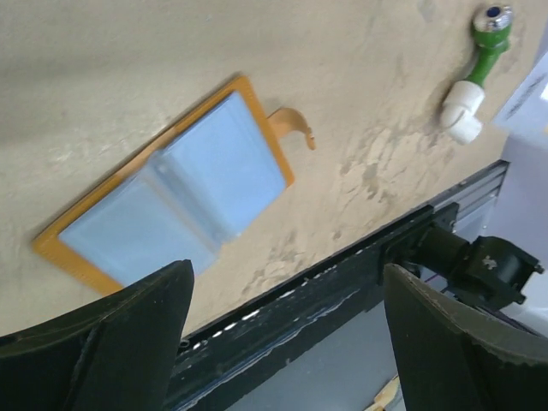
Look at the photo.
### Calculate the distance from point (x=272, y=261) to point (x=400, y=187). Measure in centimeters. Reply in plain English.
The real-world distance between point (x=272, y=261) and point (x=400, y=187) is approximately 20.3 cm.

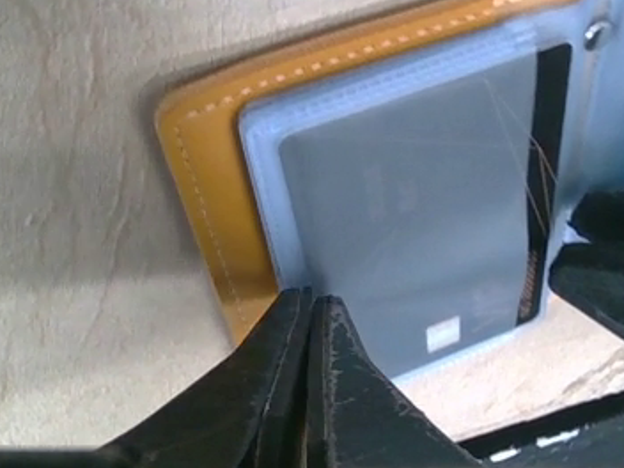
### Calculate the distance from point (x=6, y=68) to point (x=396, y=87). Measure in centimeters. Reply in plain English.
The real-world distance between point (x=6, y=68) and point (x=396, y=87) is approximately 5.9 cm.

